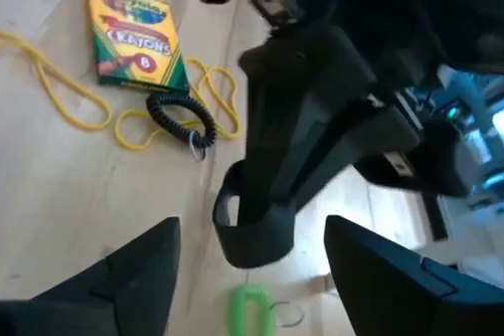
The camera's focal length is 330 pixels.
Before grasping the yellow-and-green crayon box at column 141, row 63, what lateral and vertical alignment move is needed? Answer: left: 7.6 cm, then up: 5.1 cm
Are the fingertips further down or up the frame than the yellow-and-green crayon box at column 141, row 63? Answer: down
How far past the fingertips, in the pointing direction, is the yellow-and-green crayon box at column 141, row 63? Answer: 16.1 cm
